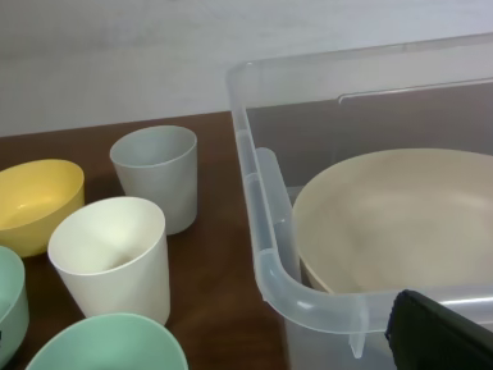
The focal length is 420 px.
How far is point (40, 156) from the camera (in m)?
0.57
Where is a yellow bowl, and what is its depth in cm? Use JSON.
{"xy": [13, 208], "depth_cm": 44.4}
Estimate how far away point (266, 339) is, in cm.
27.9
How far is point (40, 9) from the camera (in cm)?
55.7
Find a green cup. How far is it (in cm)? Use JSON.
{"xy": [113, 357], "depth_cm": 21.4}
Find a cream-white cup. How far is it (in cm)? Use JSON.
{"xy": [108, 242], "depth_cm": 30.9}
